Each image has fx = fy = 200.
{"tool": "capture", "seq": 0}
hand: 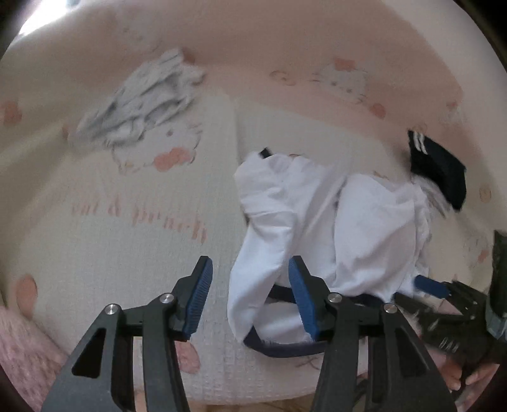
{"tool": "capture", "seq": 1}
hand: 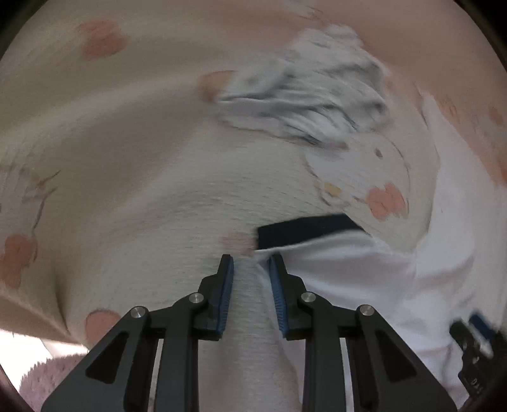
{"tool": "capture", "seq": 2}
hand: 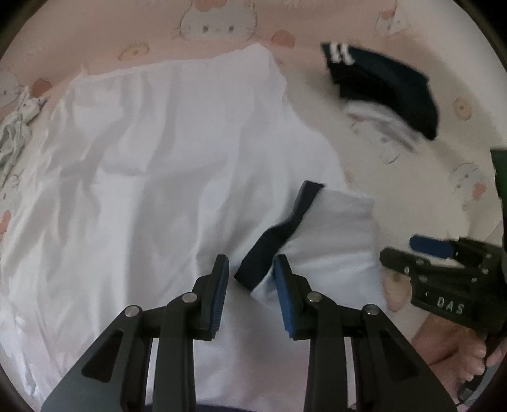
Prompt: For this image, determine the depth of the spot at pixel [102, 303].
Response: 10.7 cm

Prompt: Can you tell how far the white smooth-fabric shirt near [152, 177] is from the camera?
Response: 15.8 cm

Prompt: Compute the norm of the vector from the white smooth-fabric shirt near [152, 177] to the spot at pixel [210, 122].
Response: 9.2 cm

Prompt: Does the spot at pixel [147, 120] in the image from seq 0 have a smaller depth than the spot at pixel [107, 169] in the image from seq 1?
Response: no

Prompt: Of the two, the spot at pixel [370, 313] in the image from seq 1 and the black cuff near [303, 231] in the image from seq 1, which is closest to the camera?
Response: the spot at pixel [370, 313] in the image from seq 1

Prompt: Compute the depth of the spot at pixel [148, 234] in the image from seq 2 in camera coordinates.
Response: 13.9 cm

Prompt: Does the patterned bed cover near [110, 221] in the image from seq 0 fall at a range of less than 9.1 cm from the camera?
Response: no

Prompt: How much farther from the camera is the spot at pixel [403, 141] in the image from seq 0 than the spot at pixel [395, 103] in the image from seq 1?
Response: 28.6 cm

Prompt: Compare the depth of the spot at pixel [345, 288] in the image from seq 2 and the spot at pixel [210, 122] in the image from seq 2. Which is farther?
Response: the spot at pixel [210, 122] in the image from seq 2

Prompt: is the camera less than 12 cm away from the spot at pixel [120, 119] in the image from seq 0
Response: no

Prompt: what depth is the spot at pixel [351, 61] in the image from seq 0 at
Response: 40.4 cm

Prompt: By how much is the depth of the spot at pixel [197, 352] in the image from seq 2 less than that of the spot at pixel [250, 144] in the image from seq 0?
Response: 16.6 cm

